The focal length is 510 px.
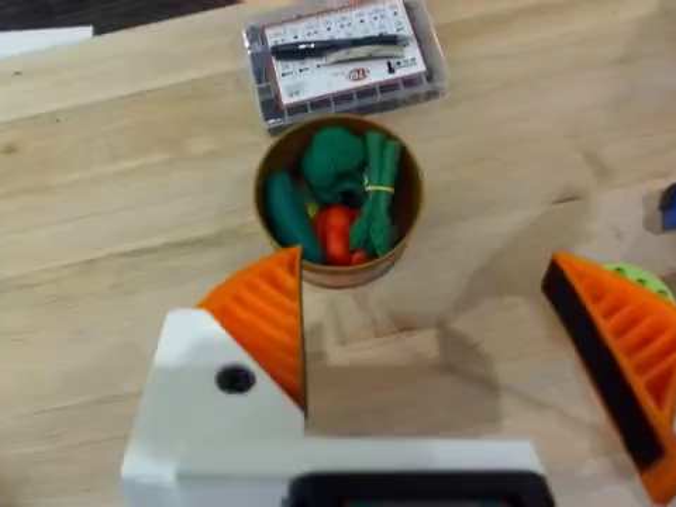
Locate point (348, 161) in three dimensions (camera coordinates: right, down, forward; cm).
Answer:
(0.9, -8.2, 46.0)

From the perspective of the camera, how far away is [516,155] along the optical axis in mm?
531

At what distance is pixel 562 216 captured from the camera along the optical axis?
509 mm

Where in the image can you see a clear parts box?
(344,57)

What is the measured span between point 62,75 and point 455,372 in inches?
20.82

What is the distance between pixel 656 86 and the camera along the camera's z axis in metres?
0.557

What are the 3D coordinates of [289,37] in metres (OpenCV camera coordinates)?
(-0.054, -0.238, 0.564)

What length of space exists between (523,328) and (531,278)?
0.049 metres

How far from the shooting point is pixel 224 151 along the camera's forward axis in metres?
0.535

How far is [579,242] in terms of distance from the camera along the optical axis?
498mm

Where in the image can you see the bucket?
[337,272]

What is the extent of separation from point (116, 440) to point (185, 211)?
0.223m

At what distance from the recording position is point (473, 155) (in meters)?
0.531

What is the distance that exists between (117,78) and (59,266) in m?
0.226

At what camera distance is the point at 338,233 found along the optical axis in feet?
1.477

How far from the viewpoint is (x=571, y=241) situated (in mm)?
499
